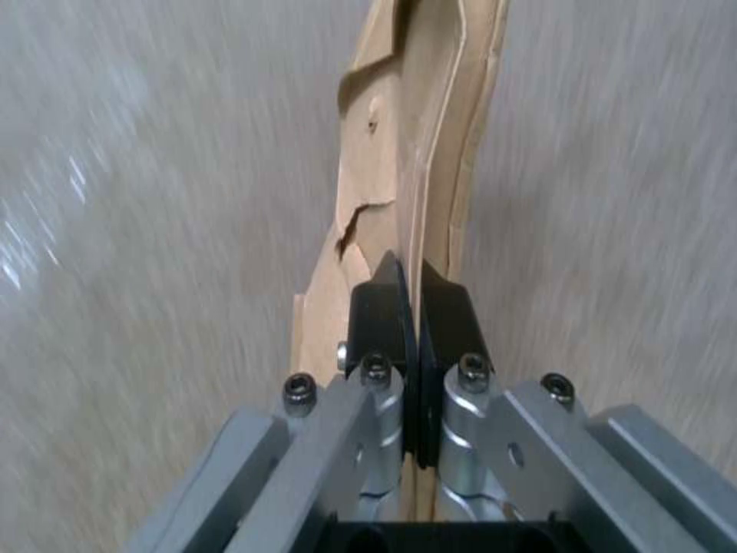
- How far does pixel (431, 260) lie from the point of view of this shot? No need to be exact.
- Somewhere near 13 centimeters.
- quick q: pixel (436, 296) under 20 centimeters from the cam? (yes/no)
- yes
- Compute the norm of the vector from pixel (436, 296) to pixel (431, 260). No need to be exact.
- roughly 2 centimeters
